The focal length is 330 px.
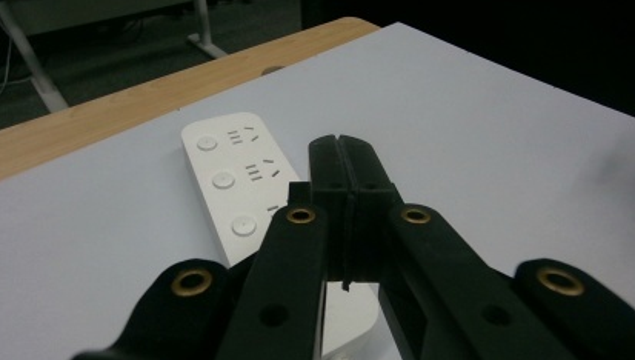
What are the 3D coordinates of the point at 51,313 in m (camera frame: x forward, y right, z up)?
(0.196, -0.159, -0.079)

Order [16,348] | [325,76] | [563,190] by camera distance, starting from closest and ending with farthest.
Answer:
[16,348] → [563,190] → [325,76]

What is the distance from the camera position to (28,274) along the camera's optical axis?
21.0 cm

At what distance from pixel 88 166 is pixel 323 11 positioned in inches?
41.15

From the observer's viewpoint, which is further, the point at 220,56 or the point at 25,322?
the point at 220,56

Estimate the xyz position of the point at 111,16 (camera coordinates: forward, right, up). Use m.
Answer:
(1.448, -0.908, 0.722)

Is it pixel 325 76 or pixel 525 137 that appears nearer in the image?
pixel 525 137

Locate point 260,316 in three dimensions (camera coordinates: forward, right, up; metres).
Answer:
(0.052, -0.009, -0.021)

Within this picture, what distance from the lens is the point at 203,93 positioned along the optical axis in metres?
0.40

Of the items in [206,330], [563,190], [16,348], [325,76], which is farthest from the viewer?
[325,76]

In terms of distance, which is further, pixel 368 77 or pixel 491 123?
pixel 368 77

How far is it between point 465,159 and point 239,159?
0.22 metres

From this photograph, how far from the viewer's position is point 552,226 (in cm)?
27.8

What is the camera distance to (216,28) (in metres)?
2.04

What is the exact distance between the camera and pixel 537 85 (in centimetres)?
44.3

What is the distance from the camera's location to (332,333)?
0.17 meters

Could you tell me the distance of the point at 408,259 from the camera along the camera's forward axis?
2.65 inches

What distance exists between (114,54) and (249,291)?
2.12 meters

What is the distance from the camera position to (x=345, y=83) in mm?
406

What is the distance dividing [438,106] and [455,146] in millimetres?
70

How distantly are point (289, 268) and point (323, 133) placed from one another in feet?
0.93

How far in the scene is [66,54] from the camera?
171.1cm

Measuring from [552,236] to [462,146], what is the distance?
11.5 centimetres
